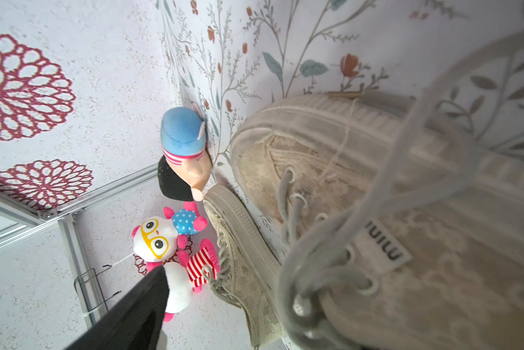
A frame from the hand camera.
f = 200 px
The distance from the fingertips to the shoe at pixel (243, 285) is 24.2 cm.
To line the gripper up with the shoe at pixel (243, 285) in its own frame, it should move 1.5 cm left and 20.0 cm down.
